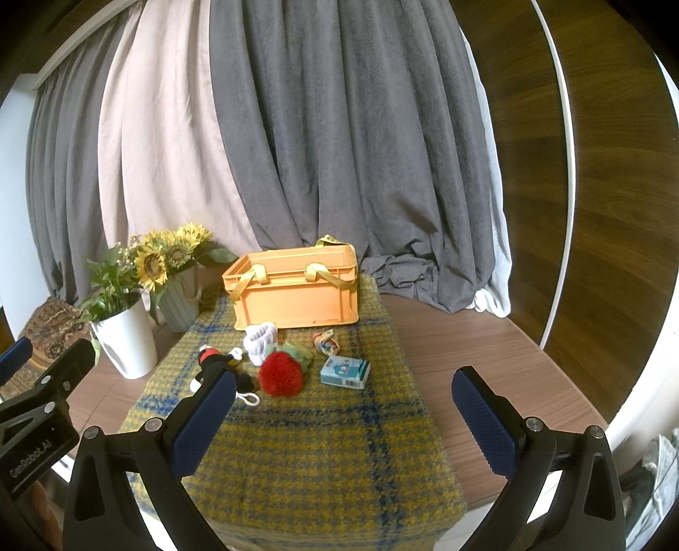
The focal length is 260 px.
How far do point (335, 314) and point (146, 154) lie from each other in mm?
694

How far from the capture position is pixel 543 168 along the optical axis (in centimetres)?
36.8

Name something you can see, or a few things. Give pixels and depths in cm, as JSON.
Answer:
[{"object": "red pompom", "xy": [280, 374], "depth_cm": 37.8}, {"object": "orange crate", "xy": [297, 293], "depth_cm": 54.9}]

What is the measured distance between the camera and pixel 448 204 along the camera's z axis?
533 millimetres

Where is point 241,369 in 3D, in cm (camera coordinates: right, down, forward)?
(-19.2, 14.9, 44.9)

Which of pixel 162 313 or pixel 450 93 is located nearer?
pixel 450 93

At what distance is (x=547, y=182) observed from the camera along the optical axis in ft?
1.211

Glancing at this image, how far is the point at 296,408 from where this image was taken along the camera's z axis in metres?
0.362

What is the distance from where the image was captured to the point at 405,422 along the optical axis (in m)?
0.325

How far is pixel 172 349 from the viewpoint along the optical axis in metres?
0.498

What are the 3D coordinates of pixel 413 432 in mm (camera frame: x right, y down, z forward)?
(94, 191, 307)

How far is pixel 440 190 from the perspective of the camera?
0.548 m

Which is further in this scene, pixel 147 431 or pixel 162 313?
pixel 162 313

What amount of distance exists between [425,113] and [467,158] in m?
0.146

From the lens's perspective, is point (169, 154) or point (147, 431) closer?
point (147, 431)

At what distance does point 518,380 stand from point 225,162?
88.2cm

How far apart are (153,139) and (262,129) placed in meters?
0.342

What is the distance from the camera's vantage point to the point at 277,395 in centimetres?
38.2
